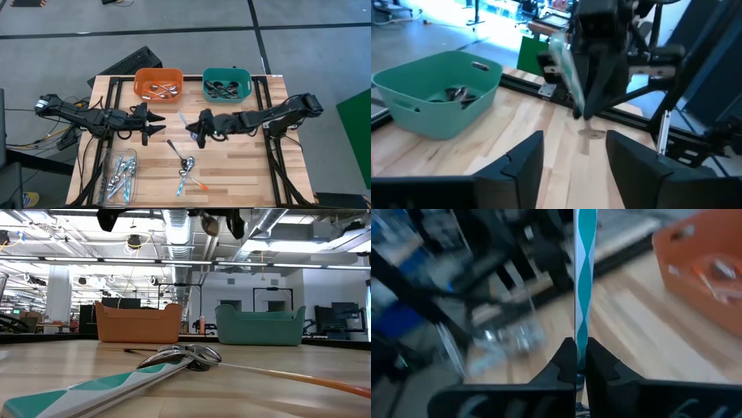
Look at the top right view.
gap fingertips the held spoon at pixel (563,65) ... 6.1 cm.
